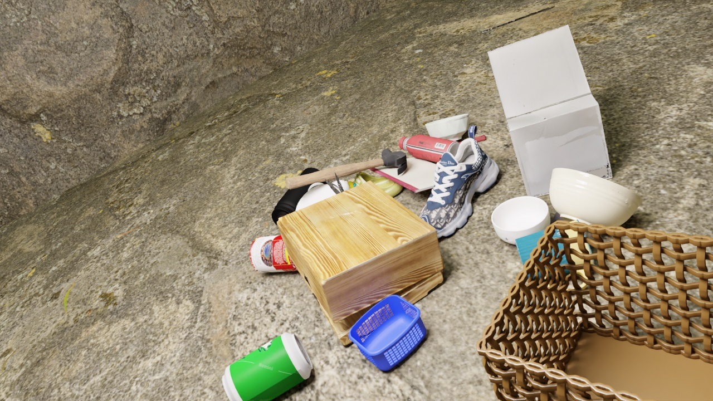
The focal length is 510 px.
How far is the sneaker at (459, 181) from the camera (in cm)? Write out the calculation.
Edges: (474, 125), (438, 237)
Physical size across the view ≈ 25.2 cm
Apparent size = √((474 - 438)² + (237 - 125)²) = 118 px
Distance = focal length × physical size / apparent size = 510 × 25.2 / 118 = 108.9 cm
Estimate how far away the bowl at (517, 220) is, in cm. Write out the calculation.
Edges: (494, 230), (546, 203)
Physical size across the view ≈ 11.0 cm
Apparent size = √((546 - 494)² + (230 - 203)²) = 59 px
Distance = focal length × physical size / apparent size = 510 × 11.0 / 59 = 95.1 cm
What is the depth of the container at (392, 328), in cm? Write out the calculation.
Edges: (363, 355), (417, 307)
Physical size across the view ≈ 12.2 cm
Apparent size = √((417 - 363)² + (355 - 307)²) = 72 px
Distance = focal length × physical size / apparent size = 510 × 12.2 / 72 = 86.4 cm
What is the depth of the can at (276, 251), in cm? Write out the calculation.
Edges: (250, 262), (292, 262)
Physical size across the view ≈ 9.8 cm
Apparent size = 292 - 250 = 42 px
Distance = focal length × physical size / apparent size = 510 × 9.8 / 42 = 119.0 cm
